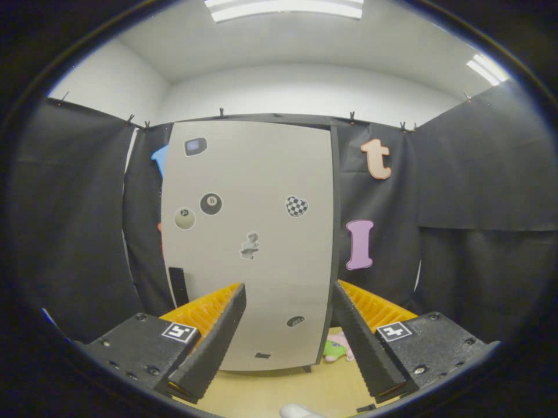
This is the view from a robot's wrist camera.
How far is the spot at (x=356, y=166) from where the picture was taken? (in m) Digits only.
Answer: 0.95
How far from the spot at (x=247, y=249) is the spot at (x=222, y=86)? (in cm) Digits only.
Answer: 141
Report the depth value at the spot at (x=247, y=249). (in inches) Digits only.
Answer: 15
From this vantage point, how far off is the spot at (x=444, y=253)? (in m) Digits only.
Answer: 0.69
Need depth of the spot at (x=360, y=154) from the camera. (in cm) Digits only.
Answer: 96
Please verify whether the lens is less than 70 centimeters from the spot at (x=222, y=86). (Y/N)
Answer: N
